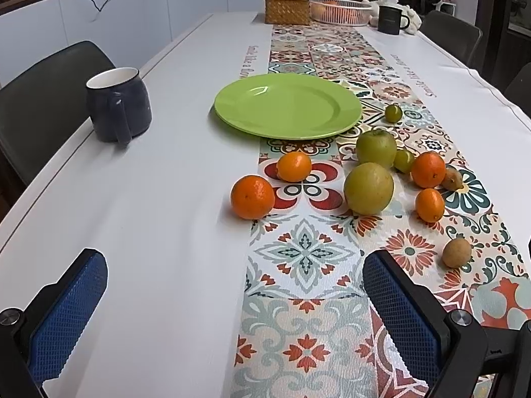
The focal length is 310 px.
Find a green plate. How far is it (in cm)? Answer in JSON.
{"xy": [279, 106], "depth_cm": 47.1}
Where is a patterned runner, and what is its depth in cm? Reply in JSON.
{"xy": [324, 394], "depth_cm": 15.7}
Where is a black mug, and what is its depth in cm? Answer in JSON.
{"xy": [118, 108], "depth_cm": 36.7}
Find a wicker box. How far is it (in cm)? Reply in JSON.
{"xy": [287, 8], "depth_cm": 97.2}
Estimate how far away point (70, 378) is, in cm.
16.6
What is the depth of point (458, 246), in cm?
21.4
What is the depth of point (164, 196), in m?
0.33
